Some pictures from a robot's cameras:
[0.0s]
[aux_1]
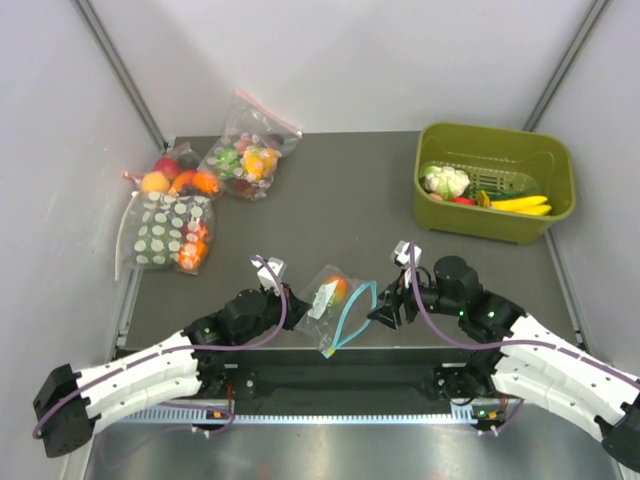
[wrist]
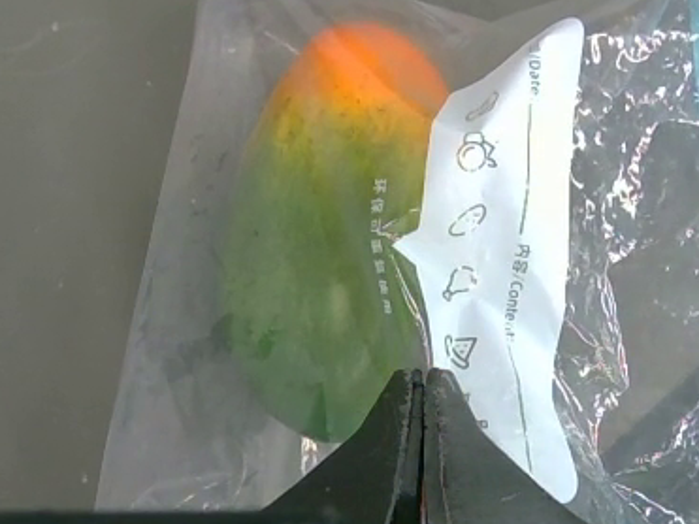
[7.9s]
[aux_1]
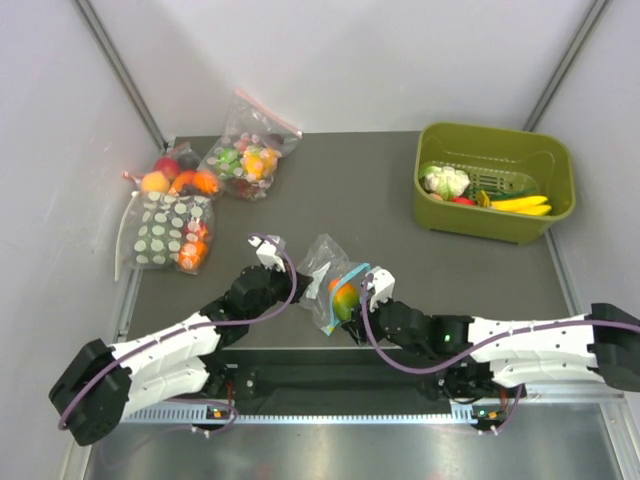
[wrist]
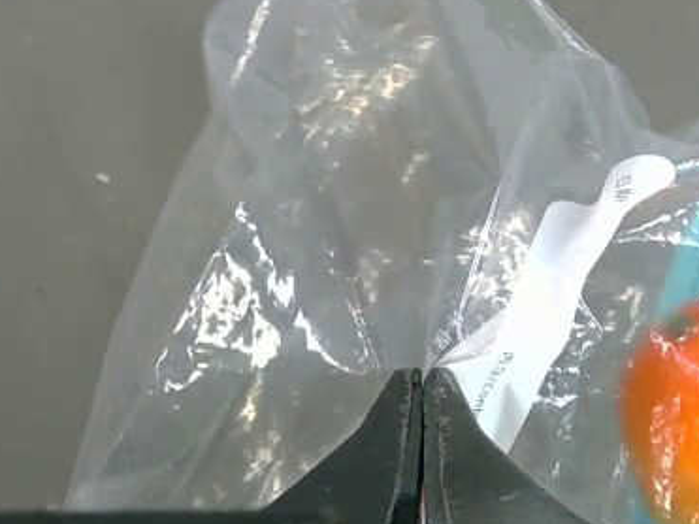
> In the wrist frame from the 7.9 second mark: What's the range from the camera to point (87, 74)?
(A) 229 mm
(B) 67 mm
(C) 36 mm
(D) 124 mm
A
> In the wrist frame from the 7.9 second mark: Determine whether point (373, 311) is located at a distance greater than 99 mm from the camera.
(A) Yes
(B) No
A
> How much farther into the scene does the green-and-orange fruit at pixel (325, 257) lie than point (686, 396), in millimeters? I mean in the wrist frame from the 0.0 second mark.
30 mm
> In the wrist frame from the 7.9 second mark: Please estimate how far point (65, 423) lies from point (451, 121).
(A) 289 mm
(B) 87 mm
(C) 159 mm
C
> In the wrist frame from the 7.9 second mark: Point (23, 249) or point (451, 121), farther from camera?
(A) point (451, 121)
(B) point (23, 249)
A
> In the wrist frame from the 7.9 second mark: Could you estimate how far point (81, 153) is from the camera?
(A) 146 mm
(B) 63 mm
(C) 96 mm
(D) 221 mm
D
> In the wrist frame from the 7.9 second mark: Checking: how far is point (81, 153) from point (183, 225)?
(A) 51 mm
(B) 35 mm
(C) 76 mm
B
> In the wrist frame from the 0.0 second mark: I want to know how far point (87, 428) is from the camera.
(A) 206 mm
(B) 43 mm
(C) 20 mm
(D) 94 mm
A
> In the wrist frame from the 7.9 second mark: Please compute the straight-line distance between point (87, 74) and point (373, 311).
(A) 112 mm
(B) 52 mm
A
